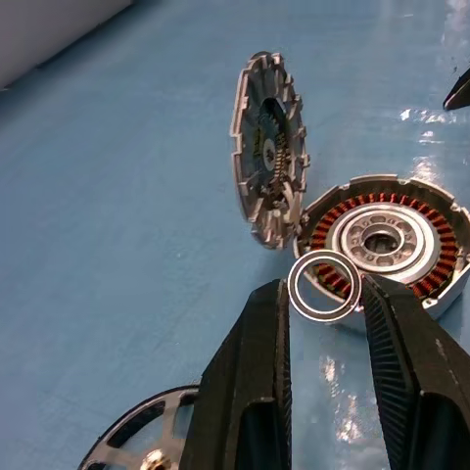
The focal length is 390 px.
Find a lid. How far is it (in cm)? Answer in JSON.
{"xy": [269, 157], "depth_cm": 19.7}
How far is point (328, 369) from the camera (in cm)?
20.0
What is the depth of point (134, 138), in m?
0.37
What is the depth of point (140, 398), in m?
0.20
